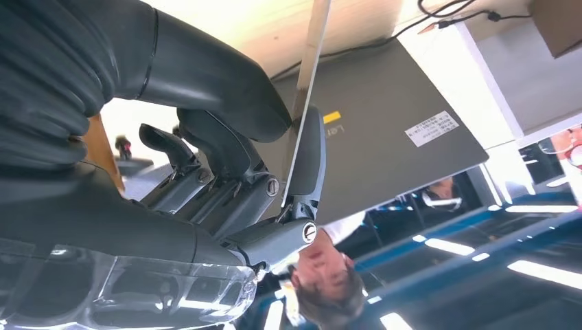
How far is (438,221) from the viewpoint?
18.366 feet

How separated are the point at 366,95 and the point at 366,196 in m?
0.15

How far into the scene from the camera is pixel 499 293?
124.87 inches

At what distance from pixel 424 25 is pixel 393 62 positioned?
0.09m

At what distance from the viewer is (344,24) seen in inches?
15.46

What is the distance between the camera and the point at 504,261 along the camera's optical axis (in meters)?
3.60

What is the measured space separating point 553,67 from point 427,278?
13.001 ft

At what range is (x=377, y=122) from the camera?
0.40 m

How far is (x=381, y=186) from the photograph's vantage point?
363 millimetres

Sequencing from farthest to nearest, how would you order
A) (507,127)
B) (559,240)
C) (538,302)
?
1. (559,240)
2. (538,302)
3. (507,127)

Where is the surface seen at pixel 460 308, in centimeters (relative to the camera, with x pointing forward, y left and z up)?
(321.8, -186.4, -153.6)

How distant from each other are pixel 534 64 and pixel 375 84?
1.602 feet

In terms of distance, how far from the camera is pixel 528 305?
285.0 centimetres

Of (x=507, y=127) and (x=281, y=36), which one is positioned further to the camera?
(x=507, y=127)

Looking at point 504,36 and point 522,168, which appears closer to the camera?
point 504,36

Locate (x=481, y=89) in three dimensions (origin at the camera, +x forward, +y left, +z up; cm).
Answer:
(48.2, -31.4, 12.9)

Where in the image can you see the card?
(309, 75)

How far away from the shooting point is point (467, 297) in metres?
3.32
